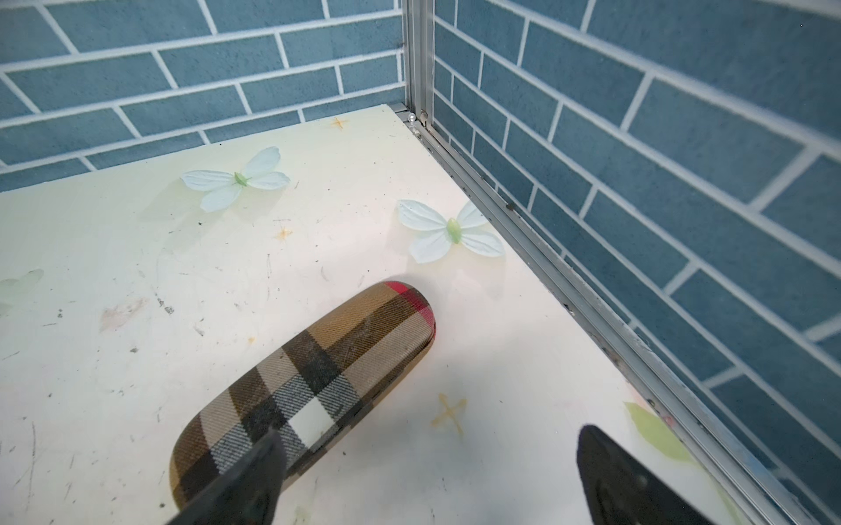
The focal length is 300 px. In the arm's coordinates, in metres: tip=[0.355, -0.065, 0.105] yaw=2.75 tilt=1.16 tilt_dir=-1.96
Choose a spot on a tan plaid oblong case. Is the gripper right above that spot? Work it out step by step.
Tan plaid oblong case: pixel (309, 386)
Spot straight below the gripper: (425, 481)
Offset right in the image ≈ -0.063 m
Offset up in the image ≈ 0.036 m
Image right, in the arm's axes = (cos(yaw), sin(yaw)) = (cos(2.75), sin(2.75)) = (-0.924, 0.382)
Image up, in the arm's axes = (-sin(yaw), cos(yaw)) = (-0.382, -0.924)
Move = offset right × image right + offset up × image up = -0.063 × (-0.924, 0.382) + 0.036 × (-0.382, -0.924) = (0.044, -0.057) m
New position = tip + move = (0.355, -0.065) + (0.044, -0.057) = (0.399, -0.122) m
Distance to move = √(0.044² + (-0.057)²) = 0.072 m
Lined up (within 0.02 m)? 0.072 ≥ 0.02, so no
